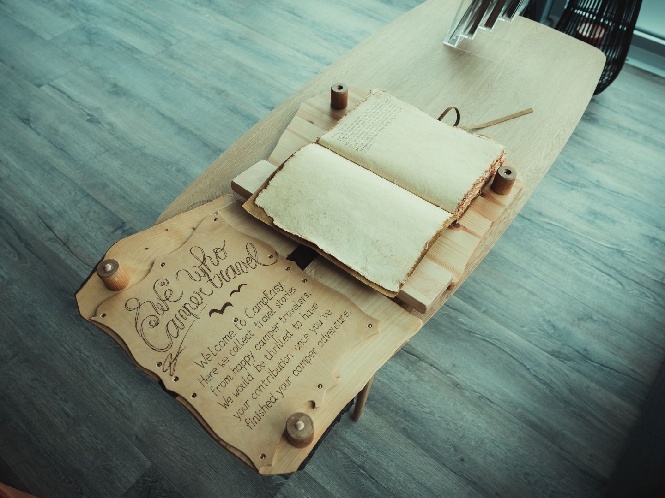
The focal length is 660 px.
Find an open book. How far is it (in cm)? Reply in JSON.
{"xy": [377, 188], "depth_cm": 99.9}
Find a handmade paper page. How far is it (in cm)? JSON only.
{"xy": [352, 214], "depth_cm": 97.3}
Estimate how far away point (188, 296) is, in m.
0.96
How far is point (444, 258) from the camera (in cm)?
100.9
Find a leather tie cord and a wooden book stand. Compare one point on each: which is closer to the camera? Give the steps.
Leather tie cord: pixel (488, 122), depth ≈ 122.7 cm
Wooden book stand: pixel (265, 311), depth ≈ 96.0 cm
Depths: 96.0 < 122.7
Answer: wooden book stand
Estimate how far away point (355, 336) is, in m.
0.94
